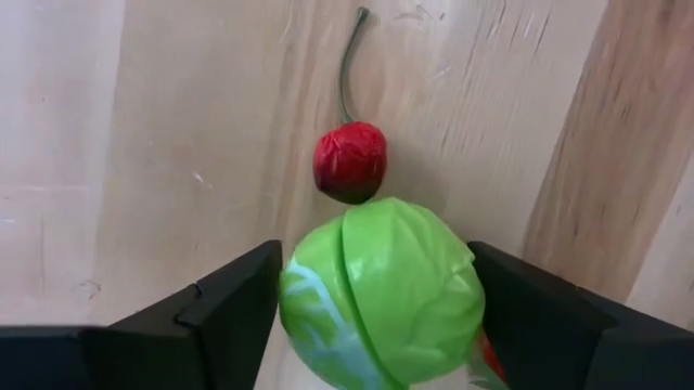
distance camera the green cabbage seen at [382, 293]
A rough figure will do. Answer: 76 millimeters.
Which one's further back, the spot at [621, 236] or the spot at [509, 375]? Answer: The spot at [621, 236].
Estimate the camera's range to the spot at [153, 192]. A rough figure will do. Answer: 115 millimeters.
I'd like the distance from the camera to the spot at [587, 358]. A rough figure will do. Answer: 61 millimeters.
